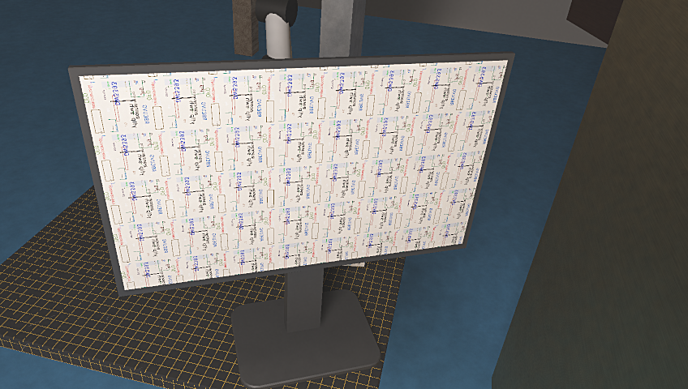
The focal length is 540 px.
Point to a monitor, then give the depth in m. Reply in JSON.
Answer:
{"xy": [287, 183], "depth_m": 0.694}

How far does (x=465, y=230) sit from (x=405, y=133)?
21.9 centimetres

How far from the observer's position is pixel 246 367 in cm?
80.7

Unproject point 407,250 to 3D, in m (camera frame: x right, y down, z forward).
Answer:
(0.097, 0.086, 0.825)

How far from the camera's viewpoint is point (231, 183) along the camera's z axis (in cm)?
67.1

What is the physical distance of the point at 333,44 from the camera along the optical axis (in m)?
2.664

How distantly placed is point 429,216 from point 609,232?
0.411 meters

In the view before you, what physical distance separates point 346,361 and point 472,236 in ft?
6.029

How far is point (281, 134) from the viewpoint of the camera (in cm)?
65.2

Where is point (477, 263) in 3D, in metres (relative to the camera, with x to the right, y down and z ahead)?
(0.593, 0.308, 2.396)

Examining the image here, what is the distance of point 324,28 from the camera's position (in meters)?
2.633

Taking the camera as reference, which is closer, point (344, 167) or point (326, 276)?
point (344, 167)

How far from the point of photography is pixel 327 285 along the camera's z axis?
0.978m

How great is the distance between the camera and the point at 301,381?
800mm

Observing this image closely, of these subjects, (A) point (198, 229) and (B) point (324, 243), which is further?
(B) point (324, 243)

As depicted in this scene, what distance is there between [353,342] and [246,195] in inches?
12.73

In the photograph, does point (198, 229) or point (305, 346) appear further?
point (305, 346)

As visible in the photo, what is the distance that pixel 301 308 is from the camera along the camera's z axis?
2.771 feet
